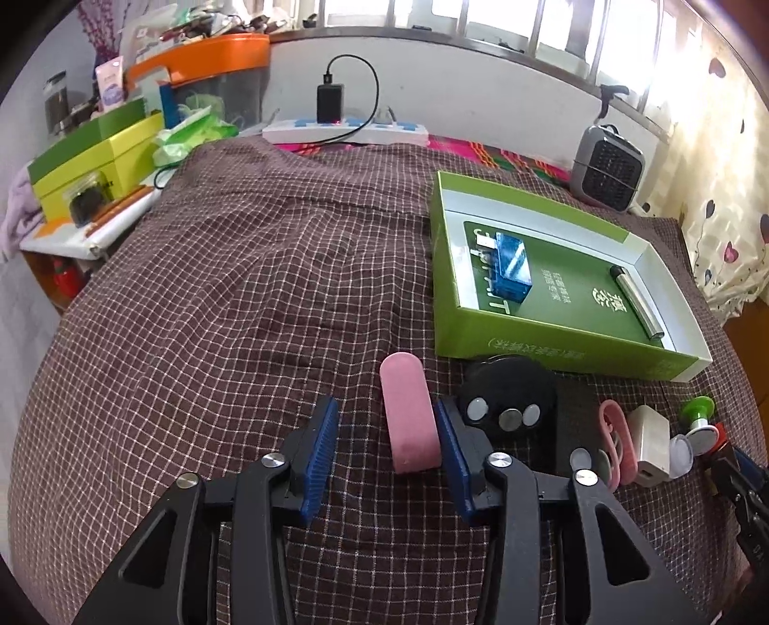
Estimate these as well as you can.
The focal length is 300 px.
width of the pink oblong case in scene (cm) = 1.7
less depth (the pink oblong case vs the silver cylinder) = pink oblong case
